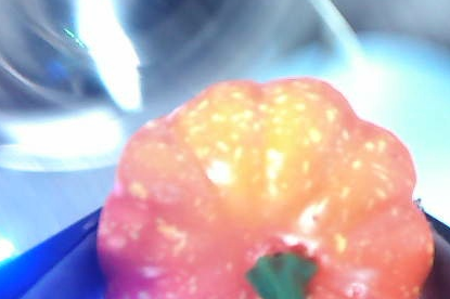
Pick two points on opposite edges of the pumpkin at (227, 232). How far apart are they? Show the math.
Real size ≈ 7.3 cm
Edges: (98, 232), (431, 232)
Size in pixels = 431 - 98 = 333 px
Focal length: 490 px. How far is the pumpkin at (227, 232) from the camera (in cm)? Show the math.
Depth = focal length · real size / size in pixels = 490 · 7.3 / 333 = 10.7 cm
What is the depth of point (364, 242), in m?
0.10
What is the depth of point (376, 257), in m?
0.10
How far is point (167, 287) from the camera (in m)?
0.10
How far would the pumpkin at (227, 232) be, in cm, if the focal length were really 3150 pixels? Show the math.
Depth = focal length · real size / size in pixels = 3150 · 7.3 / 333 = 69.1 cm
